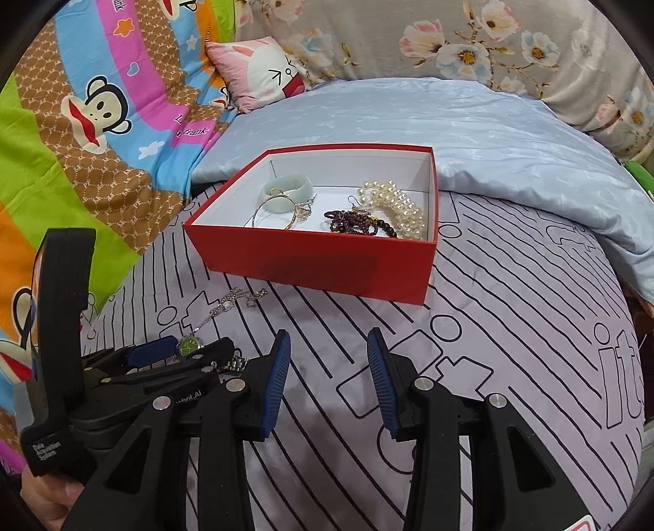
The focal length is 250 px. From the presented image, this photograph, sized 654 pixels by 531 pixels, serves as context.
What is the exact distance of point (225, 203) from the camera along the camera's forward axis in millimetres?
272

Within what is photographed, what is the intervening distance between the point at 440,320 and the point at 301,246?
12.0 cm

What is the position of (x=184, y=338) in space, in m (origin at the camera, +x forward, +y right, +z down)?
(0.208, -0.137, 0.061)

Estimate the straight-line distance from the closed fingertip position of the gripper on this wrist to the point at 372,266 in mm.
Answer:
71

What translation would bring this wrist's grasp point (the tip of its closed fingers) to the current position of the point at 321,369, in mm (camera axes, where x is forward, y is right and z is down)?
(44, -6, 32)

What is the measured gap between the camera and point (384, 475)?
0.384 feet

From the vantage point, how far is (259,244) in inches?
7.79

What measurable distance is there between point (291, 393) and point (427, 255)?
5.20 inches

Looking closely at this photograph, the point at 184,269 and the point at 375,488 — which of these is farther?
the point at 184,269

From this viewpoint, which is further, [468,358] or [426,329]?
[426,329]

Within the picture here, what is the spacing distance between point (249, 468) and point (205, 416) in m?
0.11

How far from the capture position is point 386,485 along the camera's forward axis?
4.40 inches

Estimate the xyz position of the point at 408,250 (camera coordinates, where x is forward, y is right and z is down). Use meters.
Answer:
(0.155, 0.051, -0.016)

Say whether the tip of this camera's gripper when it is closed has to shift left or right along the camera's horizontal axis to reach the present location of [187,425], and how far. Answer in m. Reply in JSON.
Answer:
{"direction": "left", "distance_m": 0.045}

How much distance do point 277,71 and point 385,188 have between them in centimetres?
83.9

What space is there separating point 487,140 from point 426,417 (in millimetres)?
468

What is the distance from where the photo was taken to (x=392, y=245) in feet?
0.51

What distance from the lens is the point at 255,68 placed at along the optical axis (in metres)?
0.65

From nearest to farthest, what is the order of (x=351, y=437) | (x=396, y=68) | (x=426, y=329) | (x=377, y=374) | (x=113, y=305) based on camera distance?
1. (x=377, y=374)
2. (x=351, y=437)
3. (x=426, y=329)
4. (x=113, y=305)
5. (x=396, y=68)

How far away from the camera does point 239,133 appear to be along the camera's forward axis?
0.53 meters

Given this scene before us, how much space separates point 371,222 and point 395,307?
10.6cm

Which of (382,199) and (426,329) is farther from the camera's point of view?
(382,199)

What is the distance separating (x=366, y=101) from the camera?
576mm

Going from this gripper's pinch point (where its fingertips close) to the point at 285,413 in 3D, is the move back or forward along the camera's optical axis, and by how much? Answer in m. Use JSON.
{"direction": "forward", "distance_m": 0.026}

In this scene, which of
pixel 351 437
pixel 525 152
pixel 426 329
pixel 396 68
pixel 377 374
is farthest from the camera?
pixel 396 68

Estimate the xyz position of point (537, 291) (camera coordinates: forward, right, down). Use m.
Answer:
(0.175, 0.193, 0.015)

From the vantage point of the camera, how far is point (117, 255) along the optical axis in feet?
1.07
